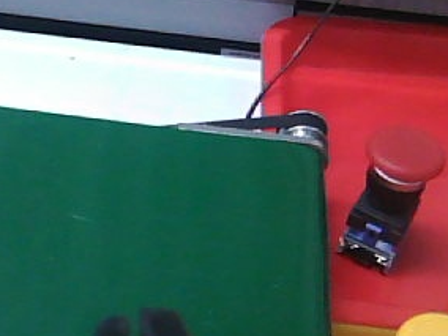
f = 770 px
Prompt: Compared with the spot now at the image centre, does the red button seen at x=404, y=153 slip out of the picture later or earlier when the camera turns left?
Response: earlier

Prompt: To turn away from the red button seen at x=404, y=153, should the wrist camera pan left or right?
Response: left

